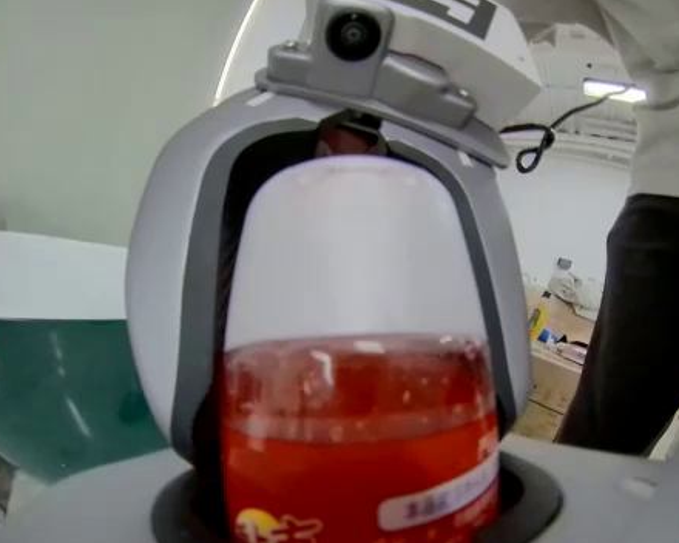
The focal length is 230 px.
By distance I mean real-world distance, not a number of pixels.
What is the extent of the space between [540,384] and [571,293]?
0.584 m

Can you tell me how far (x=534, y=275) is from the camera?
2.161 meters

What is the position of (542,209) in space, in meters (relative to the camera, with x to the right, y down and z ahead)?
(2.358, -0.841, 2.209)

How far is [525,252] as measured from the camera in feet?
7.416

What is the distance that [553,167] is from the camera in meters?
2.161

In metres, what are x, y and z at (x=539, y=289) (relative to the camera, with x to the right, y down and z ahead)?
(0.923, 0.049, 0.869)

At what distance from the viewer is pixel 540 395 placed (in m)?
0.517

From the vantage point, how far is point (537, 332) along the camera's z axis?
0.712 metres

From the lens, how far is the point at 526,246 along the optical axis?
7.423ft

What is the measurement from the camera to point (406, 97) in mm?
72

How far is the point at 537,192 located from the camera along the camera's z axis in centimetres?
225.3

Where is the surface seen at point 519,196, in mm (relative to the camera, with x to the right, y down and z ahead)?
(2130, -989, 2366)

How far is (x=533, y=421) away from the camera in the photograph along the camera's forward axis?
504mm
